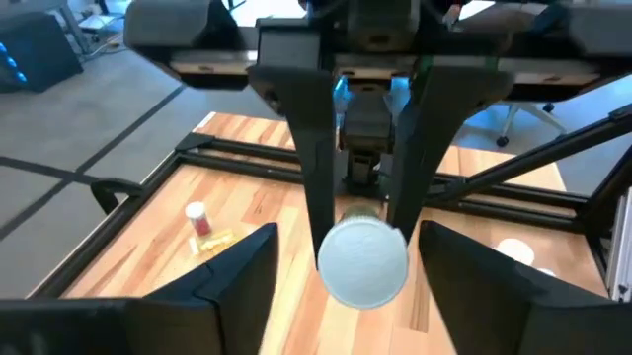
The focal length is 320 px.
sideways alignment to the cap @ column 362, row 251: 0.1 inches to the right.
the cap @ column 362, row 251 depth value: 3.6 inches.
